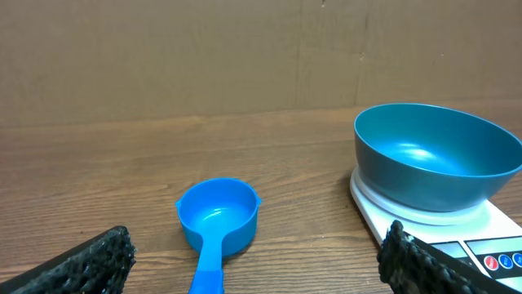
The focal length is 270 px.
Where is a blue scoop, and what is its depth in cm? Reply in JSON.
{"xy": [218, 204], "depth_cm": 33.1}
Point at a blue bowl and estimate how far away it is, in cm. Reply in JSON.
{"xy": [439, 158], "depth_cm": 35.5}
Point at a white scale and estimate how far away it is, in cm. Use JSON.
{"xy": [474, 233], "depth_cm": 27.8}
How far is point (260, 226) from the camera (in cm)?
32.0
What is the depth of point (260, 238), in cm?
30.6
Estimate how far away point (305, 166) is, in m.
0.429
